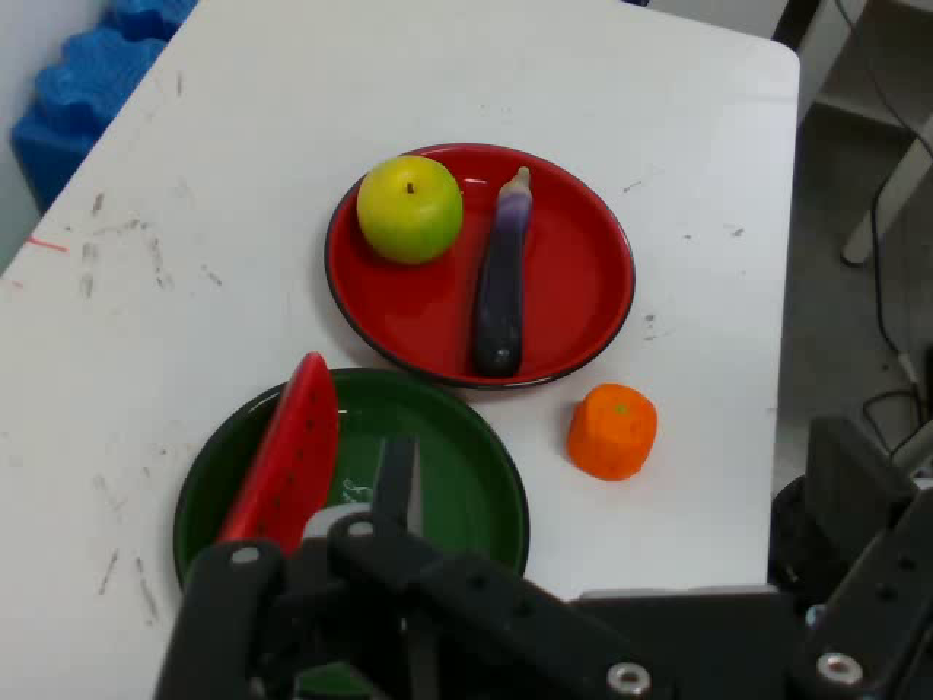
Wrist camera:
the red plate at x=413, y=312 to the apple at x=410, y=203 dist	8.5 cm
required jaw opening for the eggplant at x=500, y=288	3.2 cm
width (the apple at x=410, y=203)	8.3 cm
